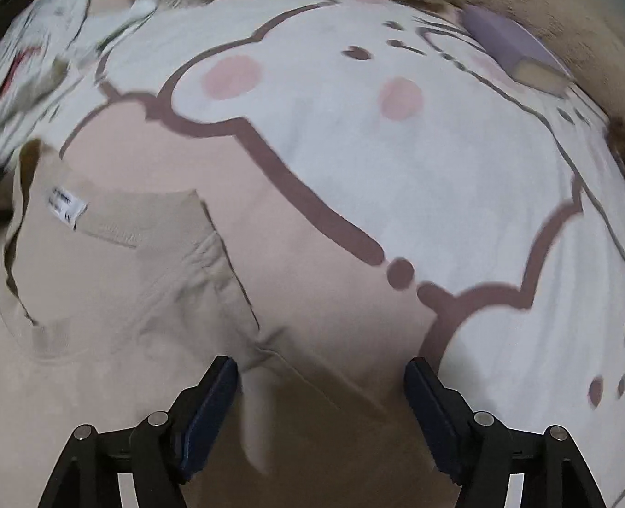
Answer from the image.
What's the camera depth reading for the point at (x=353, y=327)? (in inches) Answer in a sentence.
The point at (x=353, y=327) lies at roughly 4.2 inches from the camera.
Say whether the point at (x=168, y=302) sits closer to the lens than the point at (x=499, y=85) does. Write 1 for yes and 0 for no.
1
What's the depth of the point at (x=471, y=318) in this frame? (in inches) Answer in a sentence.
The z-distance from the camera to the point at (x=471, y=318) is 4.4 inches.
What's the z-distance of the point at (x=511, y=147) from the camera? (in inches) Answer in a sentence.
The point at (x=511, y=147) is at a depth of 6.2 inches.
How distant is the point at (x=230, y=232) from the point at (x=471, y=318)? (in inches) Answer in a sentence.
Taking depth into account, the point at (x=471, y=318) and the point at (x=230, y=232) are 4.5 inches apart.
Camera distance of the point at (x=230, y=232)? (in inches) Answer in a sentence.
The distance between the lens and the point at (x=230, y=232) is 4.7 inches.
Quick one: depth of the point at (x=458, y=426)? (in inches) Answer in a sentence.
By my estimate, the point at (x=458, y=426) is 2.5 inches from the camera.
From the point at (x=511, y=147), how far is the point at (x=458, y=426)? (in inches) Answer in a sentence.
Going straight from the point at (x=511, y=147) to the point at (x=458, y=426) covers 7.5 inches.
